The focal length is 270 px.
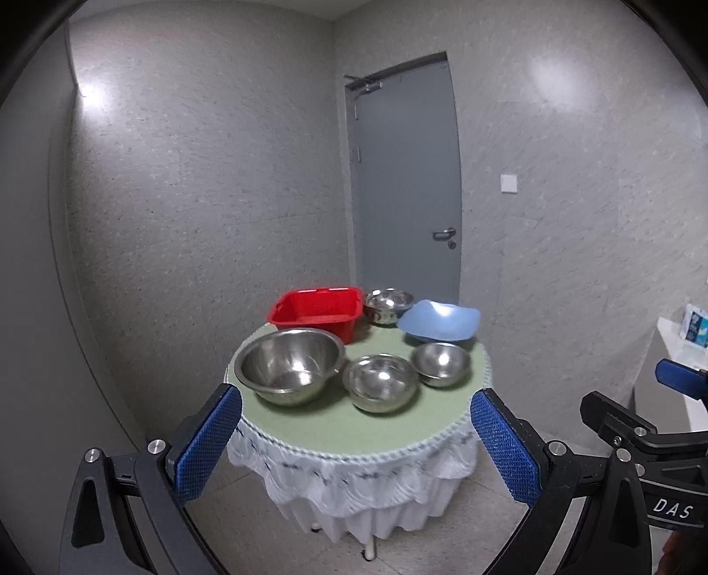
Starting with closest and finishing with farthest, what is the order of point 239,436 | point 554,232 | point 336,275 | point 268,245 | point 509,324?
point 239,436 < point 554,232 < point 509,324 < point 268,245 < point 336,275

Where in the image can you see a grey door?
(405, 177)

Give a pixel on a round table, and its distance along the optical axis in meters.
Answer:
(310, 425), 0.481 meters

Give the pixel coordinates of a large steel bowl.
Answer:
(290, 365)

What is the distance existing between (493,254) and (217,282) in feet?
5.30

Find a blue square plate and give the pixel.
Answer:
[440,321]

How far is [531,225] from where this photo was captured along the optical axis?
112.5cm

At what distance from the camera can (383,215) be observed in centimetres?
190.0

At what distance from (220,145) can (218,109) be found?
0.835ft

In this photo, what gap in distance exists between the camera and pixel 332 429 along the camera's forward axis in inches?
18.51

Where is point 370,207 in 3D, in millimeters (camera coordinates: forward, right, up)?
(1977, 130, 732)

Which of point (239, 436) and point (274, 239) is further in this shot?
point (274, 239)

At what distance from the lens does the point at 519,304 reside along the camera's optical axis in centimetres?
129.5

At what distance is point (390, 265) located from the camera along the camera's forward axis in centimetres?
199.4

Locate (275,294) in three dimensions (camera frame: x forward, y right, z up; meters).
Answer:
(1.848, -0.537, 0.070)

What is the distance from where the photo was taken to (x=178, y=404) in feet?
4.91

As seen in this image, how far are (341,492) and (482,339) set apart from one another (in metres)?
1.39

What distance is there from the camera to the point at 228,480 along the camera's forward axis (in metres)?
1.21

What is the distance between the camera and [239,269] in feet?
5.32

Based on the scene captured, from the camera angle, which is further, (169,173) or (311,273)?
(311,273)

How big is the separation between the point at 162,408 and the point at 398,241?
78.66 inches

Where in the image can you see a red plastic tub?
(317, 312)
